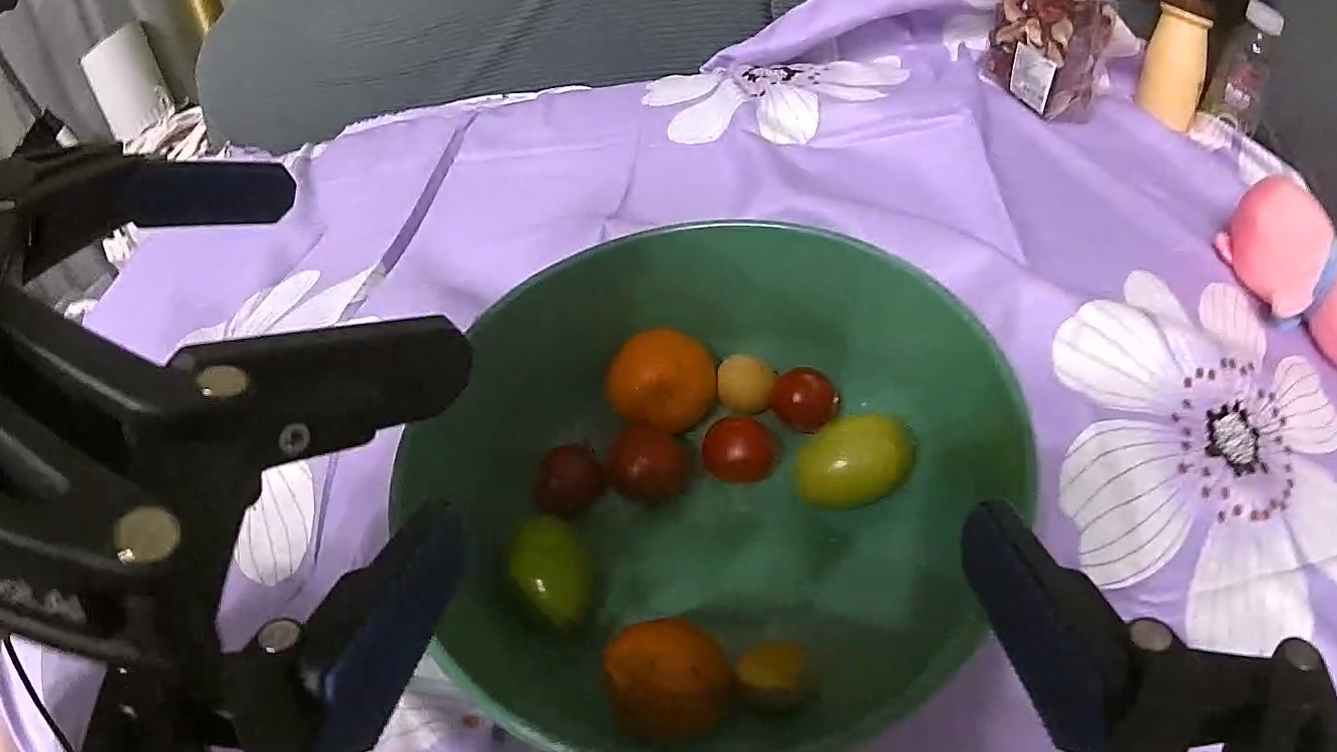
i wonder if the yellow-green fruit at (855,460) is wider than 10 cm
Nope
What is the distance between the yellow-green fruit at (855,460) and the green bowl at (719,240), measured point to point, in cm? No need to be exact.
10 cm
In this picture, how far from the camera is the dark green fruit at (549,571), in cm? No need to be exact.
20 cm
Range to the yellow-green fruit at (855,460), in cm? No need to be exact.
22 cm
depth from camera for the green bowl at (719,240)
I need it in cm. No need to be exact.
25 cm
